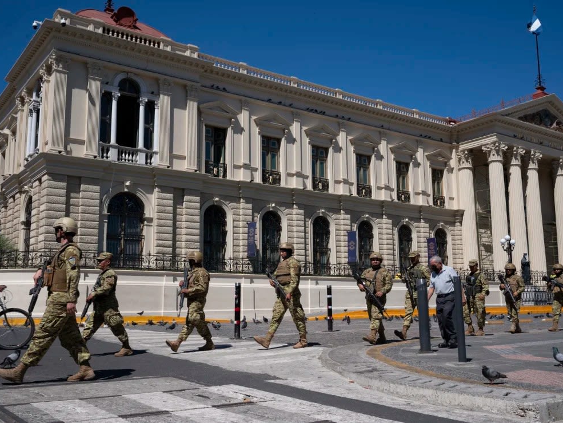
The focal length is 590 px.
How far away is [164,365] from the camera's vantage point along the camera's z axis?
9045mm

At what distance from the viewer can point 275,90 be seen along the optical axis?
32595 millimetres

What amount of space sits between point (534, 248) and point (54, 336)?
3832cm

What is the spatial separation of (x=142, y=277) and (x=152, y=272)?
1.55ft

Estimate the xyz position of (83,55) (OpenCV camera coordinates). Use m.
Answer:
(-8.69, -6.85, 25.94)

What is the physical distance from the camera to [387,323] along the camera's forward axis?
68.2 ft

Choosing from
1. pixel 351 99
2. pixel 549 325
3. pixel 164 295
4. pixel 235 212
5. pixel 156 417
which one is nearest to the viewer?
pixel 156 417

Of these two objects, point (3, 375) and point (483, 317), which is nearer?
point (3, 375)

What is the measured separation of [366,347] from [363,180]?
1015 inches

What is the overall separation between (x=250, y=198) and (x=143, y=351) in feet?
65.6

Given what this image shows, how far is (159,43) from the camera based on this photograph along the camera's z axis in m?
28.2

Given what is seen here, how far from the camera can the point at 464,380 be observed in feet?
22.4

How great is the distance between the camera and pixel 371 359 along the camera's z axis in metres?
8.94

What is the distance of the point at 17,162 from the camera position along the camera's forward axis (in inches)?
1192

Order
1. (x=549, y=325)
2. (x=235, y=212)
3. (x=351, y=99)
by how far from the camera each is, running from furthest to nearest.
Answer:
(x=351, y=99), (x=235, y=212), (x=549, y=325)

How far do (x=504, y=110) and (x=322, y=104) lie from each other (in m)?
13.4

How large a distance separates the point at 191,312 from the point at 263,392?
437cm

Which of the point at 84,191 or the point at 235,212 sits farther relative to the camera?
the point at 235,212

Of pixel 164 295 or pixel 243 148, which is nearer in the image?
pixel 164 295

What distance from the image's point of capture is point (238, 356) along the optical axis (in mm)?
10214

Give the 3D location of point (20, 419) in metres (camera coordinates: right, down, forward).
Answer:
(-2.22, 1.77, 5.02)

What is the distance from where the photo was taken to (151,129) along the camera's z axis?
28021 millimetres

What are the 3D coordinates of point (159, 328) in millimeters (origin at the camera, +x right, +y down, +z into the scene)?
(-3678, 3524, 17747)
